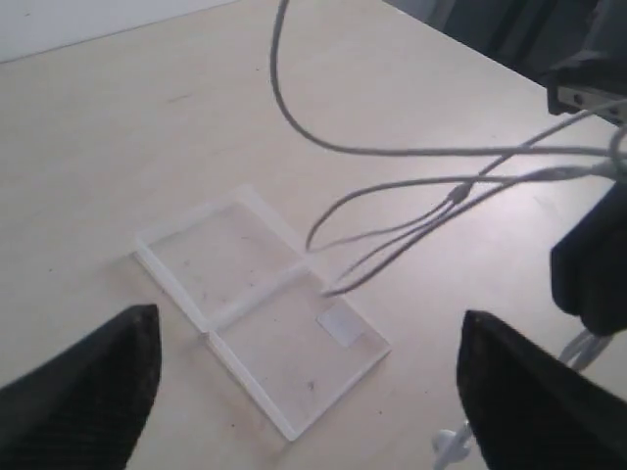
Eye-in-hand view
What's the range from the camera to the point at (513, 197)?
Its depth is about 21.2 in.
Less than 8 in between the lens and the point at (441, 433)? Answer yes or no.
no
Give the depth of the point at (448, 329) relative to the camera.
Roughly 15.4 in.
Tell me how far it is between the point at (206, 129) and the point at (448, 329).
12.0 in or so.
For the log: distance between the point at (391, 309) and the point at (232, 300)?
Roughly 5.1 in.
The point at (513, 197) is how far from the point at (441, 433)?
Roughly 11.8 in in a straight line.
How much distance separates the camera from the point at (391, 309)?
I'd estimate 15.5 in.
